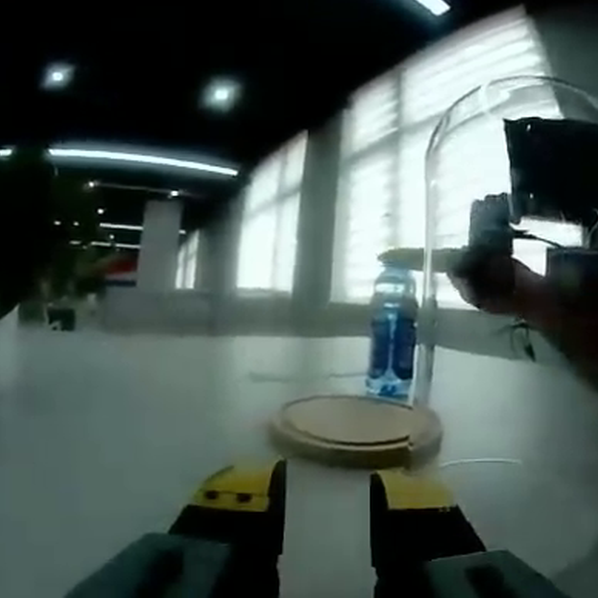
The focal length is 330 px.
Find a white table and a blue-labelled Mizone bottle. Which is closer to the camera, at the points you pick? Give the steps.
White table: at (87, 463), depth ≈ 17.6 cm
Blue-labelled Mizone bottle: at (392, 336), depth ≈ 46.1 cm
Comparison: 17.6 < 46.1
Closer: white table
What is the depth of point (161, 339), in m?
0.920
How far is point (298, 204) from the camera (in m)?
3.220
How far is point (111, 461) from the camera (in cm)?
19.1
